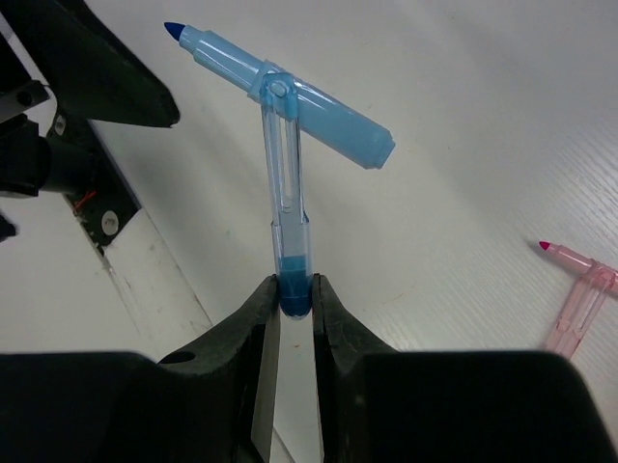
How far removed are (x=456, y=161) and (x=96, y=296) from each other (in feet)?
1.49

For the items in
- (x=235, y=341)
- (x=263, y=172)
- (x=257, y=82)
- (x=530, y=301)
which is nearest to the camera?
(x=235, y=341)

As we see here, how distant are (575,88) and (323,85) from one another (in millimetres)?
191

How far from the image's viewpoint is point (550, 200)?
0.852 feet

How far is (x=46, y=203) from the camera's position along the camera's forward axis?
0.54m

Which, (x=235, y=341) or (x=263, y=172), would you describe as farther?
(x=263, y=172)

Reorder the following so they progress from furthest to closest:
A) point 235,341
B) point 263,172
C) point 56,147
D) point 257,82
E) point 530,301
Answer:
point 56,147, point 263,172, point 530,301, point 257,82, point 235,341

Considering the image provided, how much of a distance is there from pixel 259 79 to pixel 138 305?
1.307 feet

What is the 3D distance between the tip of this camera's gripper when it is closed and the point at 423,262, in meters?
0.17

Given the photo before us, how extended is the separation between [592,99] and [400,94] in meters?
0.13

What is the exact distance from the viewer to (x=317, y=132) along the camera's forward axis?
121 millimetres

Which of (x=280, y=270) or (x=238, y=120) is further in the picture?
(x=238, y=120)

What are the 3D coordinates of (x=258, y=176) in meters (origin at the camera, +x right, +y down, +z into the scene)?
(-0.051, -0.056, 0.368)

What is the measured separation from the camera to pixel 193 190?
405 mm

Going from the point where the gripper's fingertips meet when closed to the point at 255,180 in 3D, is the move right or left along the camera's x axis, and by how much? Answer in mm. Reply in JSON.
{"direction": "left", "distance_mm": 48}

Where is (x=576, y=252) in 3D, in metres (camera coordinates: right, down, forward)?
(0.178, 0.012, 0.252)

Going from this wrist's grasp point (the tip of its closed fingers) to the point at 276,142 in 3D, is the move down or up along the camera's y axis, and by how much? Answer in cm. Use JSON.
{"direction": "up", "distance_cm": 4.8}

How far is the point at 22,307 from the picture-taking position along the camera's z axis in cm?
56.5

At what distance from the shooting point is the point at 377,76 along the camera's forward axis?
31.6 centimetres

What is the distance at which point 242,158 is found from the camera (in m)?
0.38

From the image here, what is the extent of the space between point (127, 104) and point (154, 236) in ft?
1.04

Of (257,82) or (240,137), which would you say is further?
(240,137)

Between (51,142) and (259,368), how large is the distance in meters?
0.45

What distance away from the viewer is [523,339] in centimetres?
26.6

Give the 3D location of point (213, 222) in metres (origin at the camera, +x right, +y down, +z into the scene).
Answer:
(-0.100, -0.012, 0.392)

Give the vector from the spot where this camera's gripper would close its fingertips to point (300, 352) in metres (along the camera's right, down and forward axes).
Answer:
(-0.004, 0.088, 0.196)

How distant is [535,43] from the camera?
0.27 m
